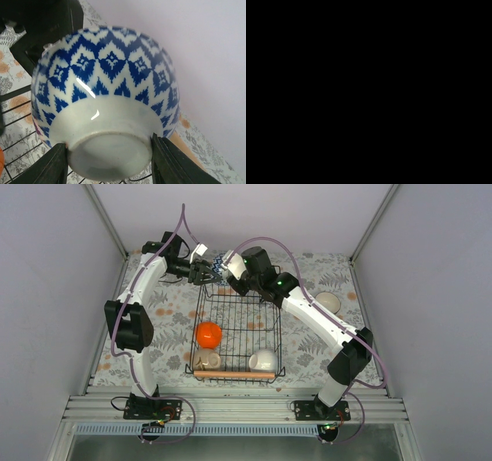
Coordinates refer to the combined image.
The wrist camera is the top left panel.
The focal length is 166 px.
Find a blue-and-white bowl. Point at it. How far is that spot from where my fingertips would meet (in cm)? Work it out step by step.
Where the fingertips would meet: at (106, 152), depth ~ 9.5 cm
Blue-and-white bowl: at (104, 76), depth ~ 9.3 cm
Forward = object depth - fingertip depth = 9.3 - 9.5 = -0.2 cm
Right of the fingertips ~ -0.1 cm
Down from the fingertips ~ -4.3 cm
Straight-line distance = sqrt(forward**2 + right**2 + down**2) = sqrt((-0.2)**2 + (-0.1)**2 + (-4.3)**2) = 4.3 cm
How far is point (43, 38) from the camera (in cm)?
12.2
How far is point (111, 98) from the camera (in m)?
0.093
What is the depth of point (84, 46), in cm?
9.3
